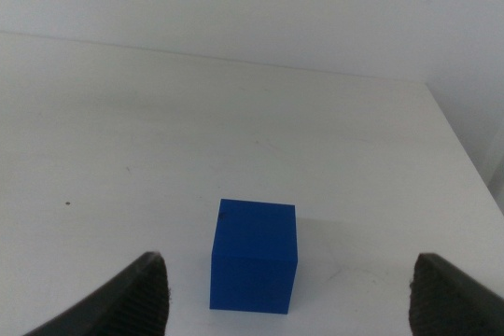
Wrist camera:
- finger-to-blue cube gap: 12.3 centimetres
